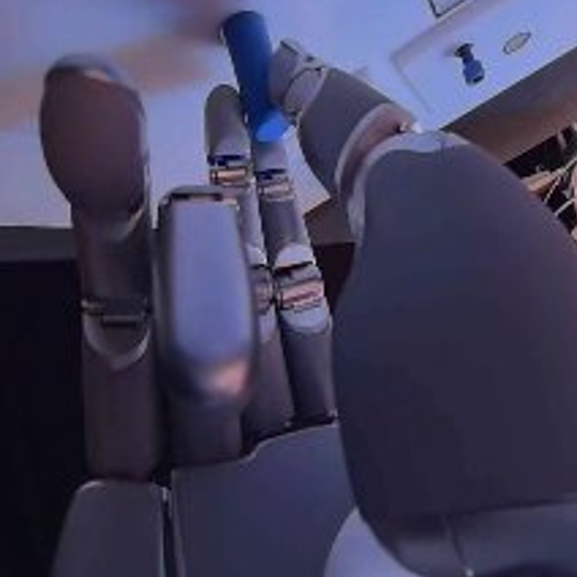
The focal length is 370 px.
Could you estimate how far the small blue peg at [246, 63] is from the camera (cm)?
11.5
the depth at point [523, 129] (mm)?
427
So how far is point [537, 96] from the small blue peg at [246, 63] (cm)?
38.5
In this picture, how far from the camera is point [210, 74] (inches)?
6.2
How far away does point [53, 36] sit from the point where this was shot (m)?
0.104
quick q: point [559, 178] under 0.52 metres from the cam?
No
